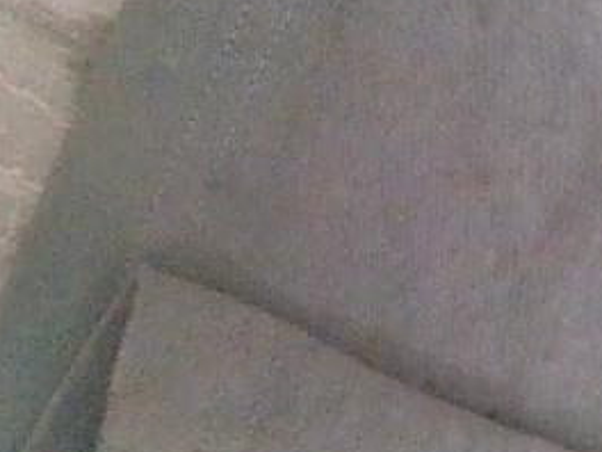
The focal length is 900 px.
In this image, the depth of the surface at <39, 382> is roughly 5.8 in.
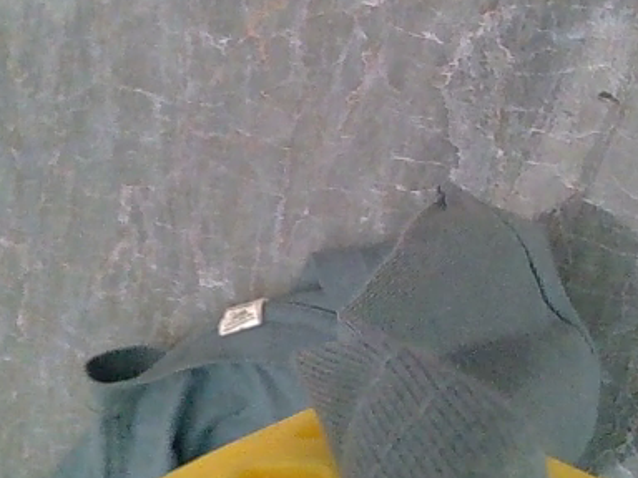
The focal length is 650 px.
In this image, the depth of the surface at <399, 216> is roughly 12.9 in.
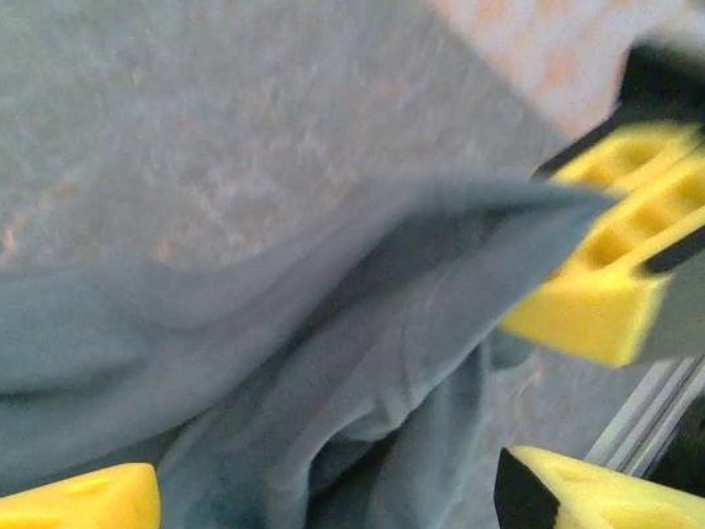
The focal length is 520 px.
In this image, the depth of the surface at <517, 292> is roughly 5.3 in.
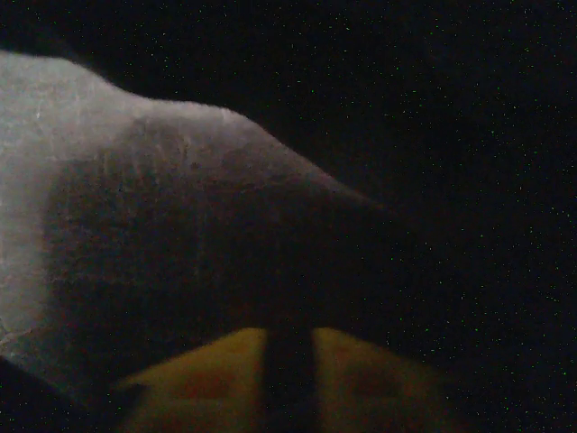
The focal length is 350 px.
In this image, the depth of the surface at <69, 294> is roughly 3.6 in.
